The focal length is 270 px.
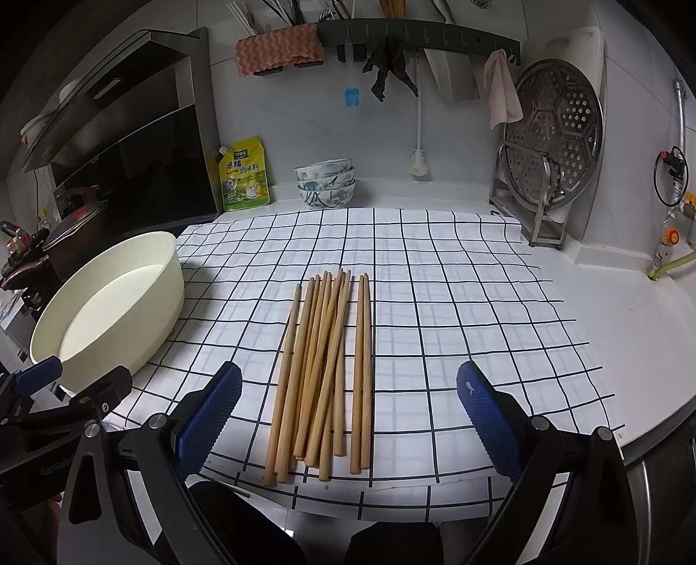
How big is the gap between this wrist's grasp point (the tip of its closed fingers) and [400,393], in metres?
0.104

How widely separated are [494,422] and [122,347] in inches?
11.82

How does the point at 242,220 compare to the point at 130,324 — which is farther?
the point at 242,220

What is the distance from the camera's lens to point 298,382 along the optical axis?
22.3cm

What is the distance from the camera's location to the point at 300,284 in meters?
0.338

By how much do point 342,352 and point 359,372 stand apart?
2.8 centimetres

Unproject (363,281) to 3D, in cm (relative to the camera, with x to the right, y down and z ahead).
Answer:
(1.7, -1.8, 33.2)

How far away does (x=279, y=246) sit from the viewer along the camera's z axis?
420mm

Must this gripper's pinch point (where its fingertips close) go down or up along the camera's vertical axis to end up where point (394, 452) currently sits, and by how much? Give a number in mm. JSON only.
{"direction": "down", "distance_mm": 79}

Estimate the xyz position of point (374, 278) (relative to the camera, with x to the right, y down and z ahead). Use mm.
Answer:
(32, -23, 340)

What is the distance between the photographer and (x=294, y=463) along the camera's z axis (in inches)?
6.60

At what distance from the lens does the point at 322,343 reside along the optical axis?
0.838 ft

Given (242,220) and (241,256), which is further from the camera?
(242,220)

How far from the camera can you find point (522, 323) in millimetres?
260

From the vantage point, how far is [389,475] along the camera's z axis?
157mm

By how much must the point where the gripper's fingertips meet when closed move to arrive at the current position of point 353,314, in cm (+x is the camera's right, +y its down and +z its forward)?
(0.3, -1.7, 16.4)

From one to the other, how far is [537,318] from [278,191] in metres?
0.594

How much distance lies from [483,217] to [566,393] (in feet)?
1.072

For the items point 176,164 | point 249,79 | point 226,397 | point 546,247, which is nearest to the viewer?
point 226,397

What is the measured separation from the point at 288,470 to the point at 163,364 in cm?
18.6

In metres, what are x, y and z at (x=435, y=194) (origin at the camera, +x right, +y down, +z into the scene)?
(0.200, -0.238, 0.572)

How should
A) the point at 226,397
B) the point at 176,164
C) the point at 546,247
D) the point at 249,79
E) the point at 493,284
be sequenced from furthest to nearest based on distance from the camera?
the point at 176,164 → the point at 249,79 → the point at 546,247 → the point at 493,284 → the point at 226,397

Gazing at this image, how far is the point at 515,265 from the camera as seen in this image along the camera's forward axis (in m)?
0.344

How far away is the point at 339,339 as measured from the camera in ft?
0.858

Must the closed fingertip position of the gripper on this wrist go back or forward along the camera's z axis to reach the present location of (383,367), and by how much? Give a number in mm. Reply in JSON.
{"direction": "forward", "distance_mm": 106}

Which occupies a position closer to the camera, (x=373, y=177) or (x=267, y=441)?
(x=267, y=441)

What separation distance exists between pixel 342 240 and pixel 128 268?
0.392 meters
